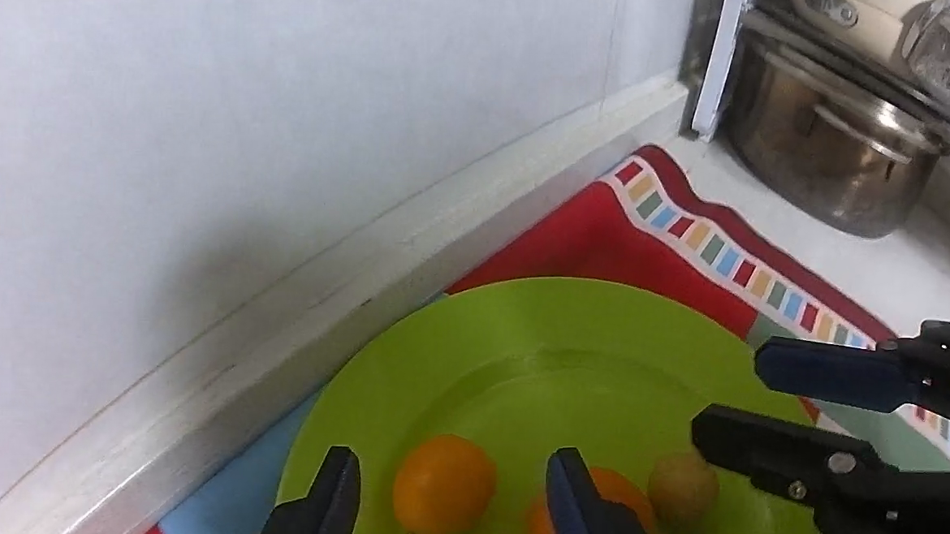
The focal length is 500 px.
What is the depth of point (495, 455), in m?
0.185
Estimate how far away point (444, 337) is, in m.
0.204
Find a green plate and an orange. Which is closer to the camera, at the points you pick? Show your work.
Green plate: at (533, 366), depth ≈ 20.5 cm
Orange: at (442, 491), depth ≈ 15.2 cm
Compare the depths: 15.2 < 20.5
Answer: orange
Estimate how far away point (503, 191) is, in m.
0.227
